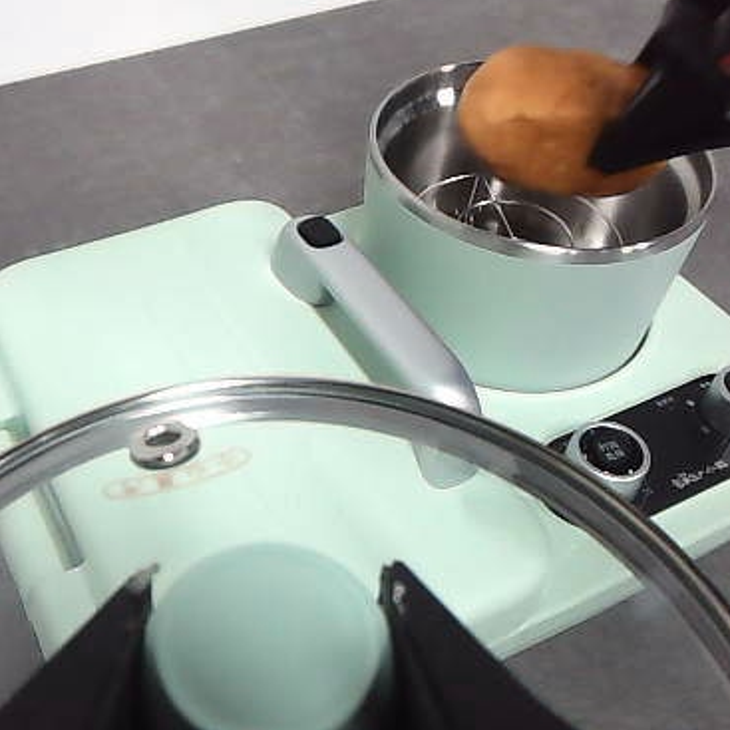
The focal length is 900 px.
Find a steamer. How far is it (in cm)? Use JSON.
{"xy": [536, 283], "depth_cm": 37.6}
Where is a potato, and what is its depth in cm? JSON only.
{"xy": [547, 118], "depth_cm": 38.9}
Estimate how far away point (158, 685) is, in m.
0.096
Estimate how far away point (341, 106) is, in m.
0.699
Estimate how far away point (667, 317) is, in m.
0.469
